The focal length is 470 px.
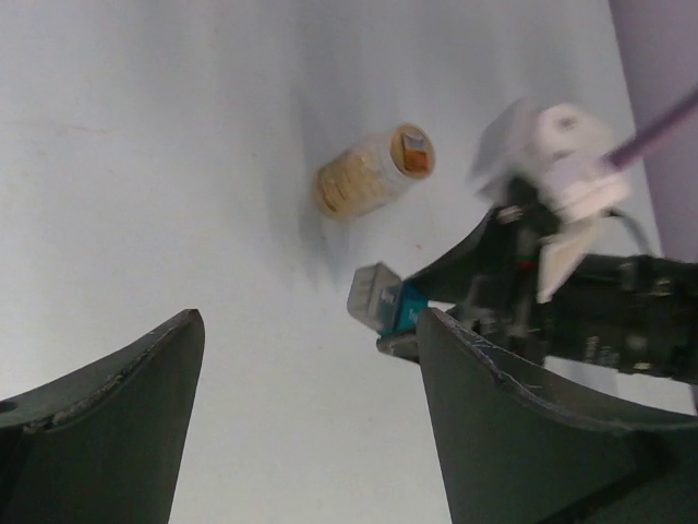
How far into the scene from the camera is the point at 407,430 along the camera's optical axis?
1.257 feet

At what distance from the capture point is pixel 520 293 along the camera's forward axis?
0.730 ft

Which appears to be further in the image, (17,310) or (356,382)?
(356,382)

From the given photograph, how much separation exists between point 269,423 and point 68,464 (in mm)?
263

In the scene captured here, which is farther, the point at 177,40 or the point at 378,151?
the point at 177,40

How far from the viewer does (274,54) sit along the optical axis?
1.228ft

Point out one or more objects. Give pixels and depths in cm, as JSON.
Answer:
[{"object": "tan bottle", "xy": [374, 173], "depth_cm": 31.2}, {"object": "table", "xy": [65, 164], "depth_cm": 27.2}]

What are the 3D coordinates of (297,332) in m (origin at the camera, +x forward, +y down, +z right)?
(0.342, 0.051, -0.038)

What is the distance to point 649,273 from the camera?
0.756ft

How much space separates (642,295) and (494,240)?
73 mm

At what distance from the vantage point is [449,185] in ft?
1.52

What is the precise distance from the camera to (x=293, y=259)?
35.1cm

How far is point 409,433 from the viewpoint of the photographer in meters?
0.38

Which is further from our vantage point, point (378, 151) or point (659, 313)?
point (378, 151)

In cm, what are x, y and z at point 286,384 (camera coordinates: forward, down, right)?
(32.9, 8.7, -4.5)

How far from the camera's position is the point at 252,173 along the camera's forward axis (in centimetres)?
34.4

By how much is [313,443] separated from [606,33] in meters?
0.73

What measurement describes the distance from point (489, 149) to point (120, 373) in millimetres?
167
